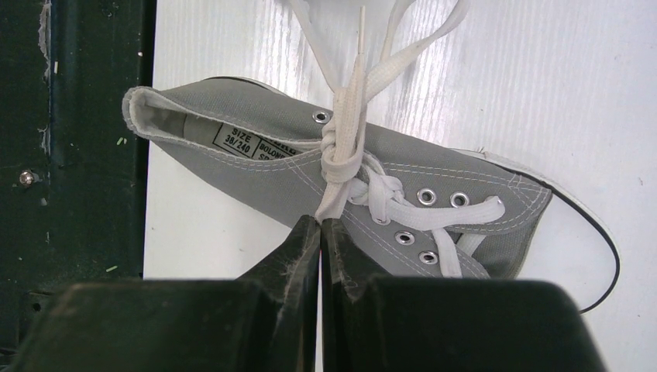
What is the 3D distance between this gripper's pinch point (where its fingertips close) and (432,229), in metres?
0.050

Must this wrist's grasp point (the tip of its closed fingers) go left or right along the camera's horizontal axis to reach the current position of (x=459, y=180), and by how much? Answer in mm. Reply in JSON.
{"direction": "right", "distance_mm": 68}

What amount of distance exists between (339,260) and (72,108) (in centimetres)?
22.7

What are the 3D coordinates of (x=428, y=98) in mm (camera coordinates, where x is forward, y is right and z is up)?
(199, 61, 52)

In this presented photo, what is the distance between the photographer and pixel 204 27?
0.680 ft

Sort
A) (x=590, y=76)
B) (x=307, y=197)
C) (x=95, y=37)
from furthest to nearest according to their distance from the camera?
1. (x=95, y=37)
2. (x=590, y=76)
3. (x=307, y=197)

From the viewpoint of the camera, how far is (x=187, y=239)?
0.227m

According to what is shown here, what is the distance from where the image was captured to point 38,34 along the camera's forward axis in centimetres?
21.5

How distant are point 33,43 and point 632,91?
0.367m

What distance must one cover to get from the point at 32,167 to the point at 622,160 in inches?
14.79

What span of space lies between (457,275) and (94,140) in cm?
23.9

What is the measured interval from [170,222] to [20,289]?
5.10 inches

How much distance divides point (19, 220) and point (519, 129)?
0.339 m

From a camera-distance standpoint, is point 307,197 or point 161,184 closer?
point 307,197

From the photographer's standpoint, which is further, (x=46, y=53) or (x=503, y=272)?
(x=46, y=53)

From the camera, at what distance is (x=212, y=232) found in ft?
0.735

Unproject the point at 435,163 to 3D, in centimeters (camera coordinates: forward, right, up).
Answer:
(16.6, 5.5, 1.0)

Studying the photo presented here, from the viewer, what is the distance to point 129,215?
0.229 metres

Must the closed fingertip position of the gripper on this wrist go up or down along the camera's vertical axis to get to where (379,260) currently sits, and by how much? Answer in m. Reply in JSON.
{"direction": "down", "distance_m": 0.020}

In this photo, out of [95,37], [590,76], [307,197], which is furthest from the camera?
[95,37]

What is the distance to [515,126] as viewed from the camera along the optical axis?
0.642 feet

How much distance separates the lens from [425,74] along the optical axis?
197 mm

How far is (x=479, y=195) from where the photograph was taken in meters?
0.164

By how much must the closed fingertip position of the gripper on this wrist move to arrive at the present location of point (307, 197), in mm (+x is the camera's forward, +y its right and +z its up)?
(11, -6, 12)

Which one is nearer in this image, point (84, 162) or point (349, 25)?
point (349, 25)

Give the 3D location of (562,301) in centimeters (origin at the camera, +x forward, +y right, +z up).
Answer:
(3.2, 2.3, -1.1)

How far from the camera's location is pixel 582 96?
0.623 feet
